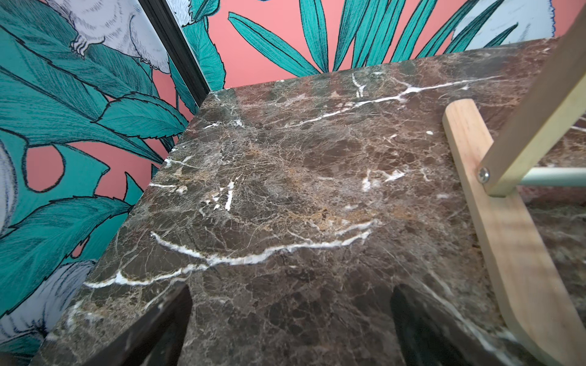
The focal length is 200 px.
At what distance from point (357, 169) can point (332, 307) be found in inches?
5.03

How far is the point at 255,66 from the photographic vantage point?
1.360ft

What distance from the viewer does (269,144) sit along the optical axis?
0.915 feet

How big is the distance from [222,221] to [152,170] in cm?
21.5

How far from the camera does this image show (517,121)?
13.0 centimetres

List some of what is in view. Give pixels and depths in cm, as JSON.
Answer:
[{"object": "worktop", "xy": [285, 177], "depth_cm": 23.6}]

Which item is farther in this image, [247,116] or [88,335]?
[247,116]

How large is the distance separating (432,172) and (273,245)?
16.5 cm

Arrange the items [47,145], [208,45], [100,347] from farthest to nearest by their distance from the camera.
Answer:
[208,45], [47,145], [100,347]

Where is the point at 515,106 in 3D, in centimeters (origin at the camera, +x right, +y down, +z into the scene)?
(25.0, -7.3, 22.4)

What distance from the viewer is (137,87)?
12.80 inches

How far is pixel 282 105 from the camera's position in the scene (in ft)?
1.094

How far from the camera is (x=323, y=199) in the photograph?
206mm

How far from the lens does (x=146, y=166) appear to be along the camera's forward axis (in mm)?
336

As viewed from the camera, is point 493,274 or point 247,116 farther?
point 247,116

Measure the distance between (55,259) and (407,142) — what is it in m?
0.406

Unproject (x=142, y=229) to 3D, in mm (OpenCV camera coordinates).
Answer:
(-167, 56, 235)

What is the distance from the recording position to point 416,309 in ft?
0.256
